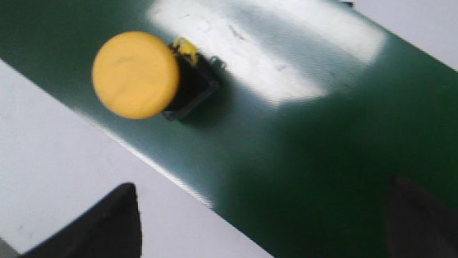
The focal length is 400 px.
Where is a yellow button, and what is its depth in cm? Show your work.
Location: (135, 76)
Edge pixels: (104, 43), (166, 105)
Size in pixels = sqrt((166 - 104)**2 + (105 - 43)**2) = 88 px
True size ~ 3.8 cm
Depth = focal length * true size / size in pixels = 400 * 3.8 / 88 = 17.3 cm
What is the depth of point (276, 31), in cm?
24.0
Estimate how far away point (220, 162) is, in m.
0.243
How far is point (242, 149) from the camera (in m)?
0.241
